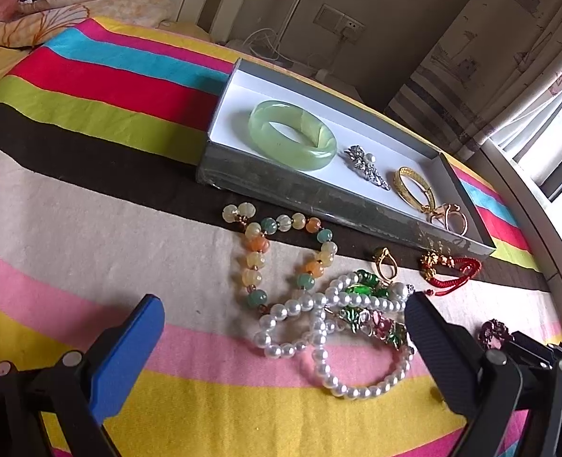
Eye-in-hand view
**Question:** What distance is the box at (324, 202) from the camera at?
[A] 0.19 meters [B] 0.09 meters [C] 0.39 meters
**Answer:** A

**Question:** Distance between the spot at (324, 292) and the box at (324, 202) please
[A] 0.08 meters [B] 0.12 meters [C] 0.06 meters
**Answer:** C

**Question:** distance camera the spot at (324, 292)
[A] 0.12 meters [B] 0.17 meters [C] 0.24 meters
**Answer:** B

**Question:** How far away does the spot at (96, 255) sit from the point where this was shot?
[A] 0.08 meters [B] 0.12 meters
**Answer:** B

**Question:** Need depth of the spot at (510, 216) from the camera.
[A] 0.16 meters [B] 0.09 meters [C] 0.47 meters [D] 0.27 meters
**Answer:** C

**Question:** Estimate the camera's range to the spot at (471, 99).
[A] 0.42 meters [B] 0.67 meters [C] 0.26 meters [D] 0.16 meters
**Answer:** B

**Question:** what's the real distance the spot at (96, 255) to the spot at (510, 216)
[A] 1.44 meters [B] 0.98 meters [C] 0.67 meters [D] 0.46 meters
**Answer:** C

